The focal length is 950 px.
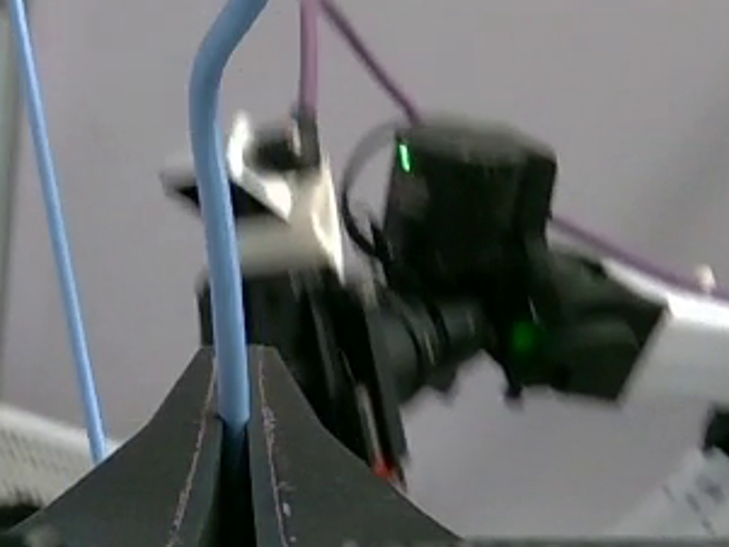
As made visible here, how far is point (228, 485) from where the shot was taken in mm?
110

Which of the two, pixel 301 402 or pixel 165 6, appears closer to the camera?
pixel 301 402

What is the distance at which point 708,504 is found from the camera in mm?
603

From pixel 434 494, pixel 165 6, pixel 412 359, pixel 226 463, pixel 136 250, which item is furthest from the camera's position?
pixel 434 494

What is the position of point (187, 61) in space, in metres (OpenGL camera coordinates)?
(-0.147, 0.175, -0.772)

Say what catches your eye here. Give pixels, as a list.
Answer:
- wire (209, 148)

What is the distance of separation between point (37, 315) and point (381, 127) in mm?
369

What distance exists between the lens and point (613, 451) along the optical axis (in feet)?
2.922

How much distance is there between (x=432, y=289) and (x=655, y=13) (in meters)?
0.405

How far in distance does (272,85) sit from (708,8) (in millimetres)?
330

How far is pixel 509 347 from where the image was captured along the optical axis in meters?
0.446

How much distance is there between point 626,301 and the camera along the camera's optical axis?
0.459 metres

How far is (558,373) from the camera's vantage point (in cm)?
44.8

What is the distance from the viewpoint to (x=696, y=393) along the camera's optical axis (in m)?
0.514

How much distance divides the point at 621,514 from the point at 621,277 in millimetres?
502

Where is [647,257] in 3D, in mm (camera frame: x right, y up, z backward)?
(224, 13, -793)

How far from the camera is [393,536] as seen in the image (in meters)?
0.079

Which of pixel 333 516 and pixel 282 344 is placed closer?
pixel 333 516
